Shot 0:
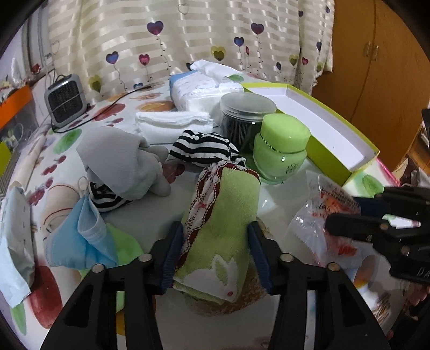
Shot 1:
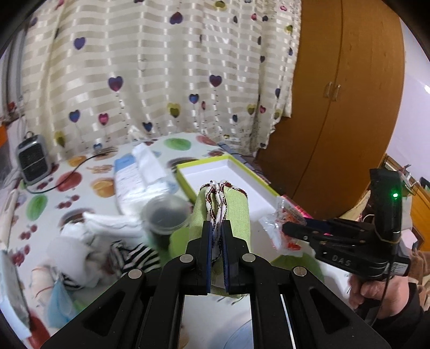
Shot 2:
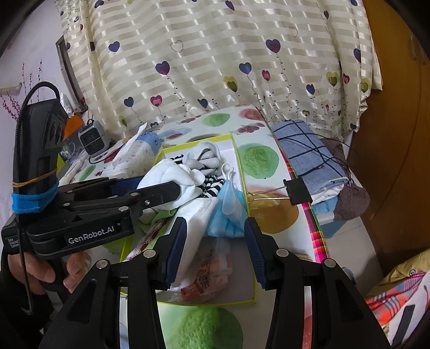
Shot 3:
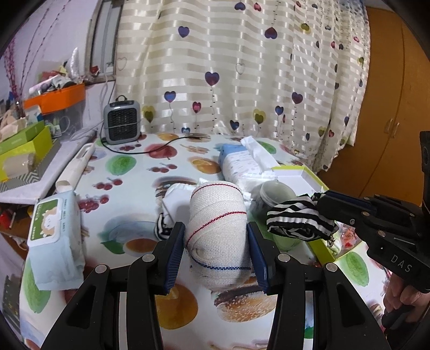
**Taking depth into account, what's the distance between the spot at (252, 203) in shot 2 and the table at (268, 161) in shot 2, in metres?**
0.097

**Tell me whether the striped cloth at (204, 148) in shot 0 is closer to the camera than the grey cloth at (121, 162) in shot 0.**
No.

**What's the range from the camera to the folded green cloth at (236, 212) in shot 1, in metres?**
0.146

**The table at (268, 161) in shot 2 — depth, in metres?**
0.277

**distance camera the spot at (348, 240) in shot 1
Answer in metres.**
0.123

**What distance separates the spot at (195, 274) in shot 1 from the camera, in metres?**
0.072

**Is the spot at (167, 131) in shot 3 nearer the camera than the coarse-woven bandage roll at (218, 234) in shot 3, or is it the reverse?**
coarse-woven bandage roll at (218, 234) in shot 3

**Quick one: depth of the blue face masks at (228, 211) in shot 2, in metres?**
0.158

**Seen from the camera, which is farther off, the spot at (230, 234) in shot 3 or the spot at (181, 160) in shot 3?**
spot at (181, 160) in shot 3

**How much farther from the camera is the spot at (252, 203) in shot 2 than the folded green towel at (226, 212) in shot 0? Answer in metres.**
0.107

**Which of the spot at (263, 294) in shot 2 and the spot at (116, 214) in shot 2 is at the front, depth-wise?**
spot at (116, 214) in shot 2

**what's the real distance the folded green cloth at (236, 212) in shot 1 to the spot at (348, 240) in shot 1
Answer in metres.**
0.127

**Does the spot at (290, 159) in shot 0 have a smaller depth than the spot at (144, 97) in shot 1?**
Yes.

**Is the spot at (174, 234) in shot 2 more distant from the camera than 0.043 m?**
Yes.

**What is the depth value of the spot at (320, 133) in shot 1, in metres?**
0.780

